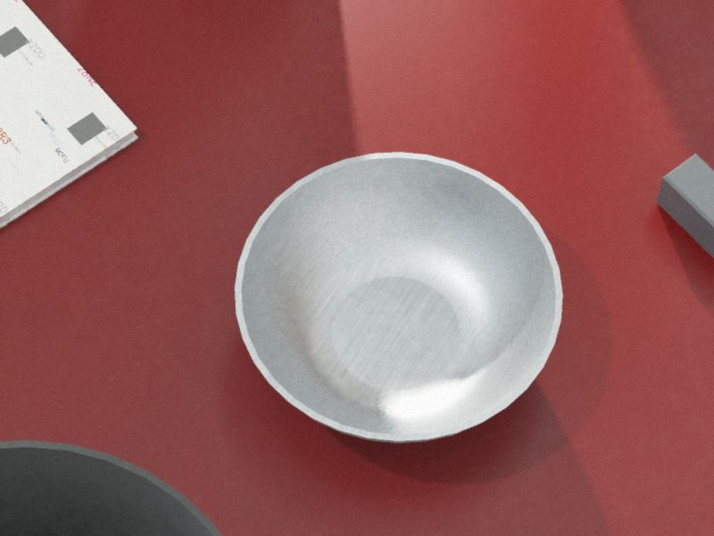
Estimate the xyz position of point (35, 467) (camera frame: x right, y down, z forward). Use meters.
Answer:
(-0.132, 0.082, 0.884)

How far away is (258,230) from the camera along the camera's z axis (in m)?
1.00

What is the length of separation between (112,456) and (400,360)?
0.19m

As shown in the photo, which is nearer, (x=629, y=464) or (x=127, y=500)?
(x=127, y=500)

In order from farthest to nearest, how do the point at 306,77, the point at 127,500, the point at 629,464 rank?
the point at 306,77, the point at 629,464, the point at 127,500

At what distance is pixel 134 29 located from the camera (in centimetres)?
110.8

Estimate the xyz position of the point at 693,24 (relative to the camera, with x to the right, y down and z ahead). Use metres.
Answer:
(0.174, -0.126, 1.115)

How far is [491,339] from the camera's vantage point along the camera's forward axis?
1015 millimetres

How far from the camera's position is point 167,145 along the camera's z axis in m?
1.07

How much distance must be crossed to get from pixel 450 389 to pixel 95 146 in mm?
216

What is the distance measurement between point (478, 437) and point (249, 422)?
0.350 feet

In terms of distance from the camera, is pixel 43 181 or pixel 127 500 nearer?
pixel 127 500

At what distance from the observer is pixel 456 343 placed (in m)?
1.02

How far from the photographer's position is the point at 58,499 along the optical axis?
91.0 centimetres

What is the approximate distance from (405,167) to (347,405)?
0.12 meters

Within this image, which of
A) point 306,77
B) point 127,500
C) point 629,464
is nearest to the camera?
point 127,500

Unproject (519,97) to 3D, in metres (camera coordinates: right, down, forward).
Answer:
(0.082, -0.086, 1.091)

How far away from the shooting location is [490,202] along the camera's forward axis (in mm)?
1018

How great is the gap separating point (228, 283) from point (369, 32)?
163mm

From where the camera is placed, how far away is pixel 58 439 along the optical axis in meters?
0.99

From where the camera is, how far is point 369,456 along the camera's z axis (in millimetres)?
994

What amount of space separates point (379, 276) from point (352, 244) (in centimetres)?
2.0
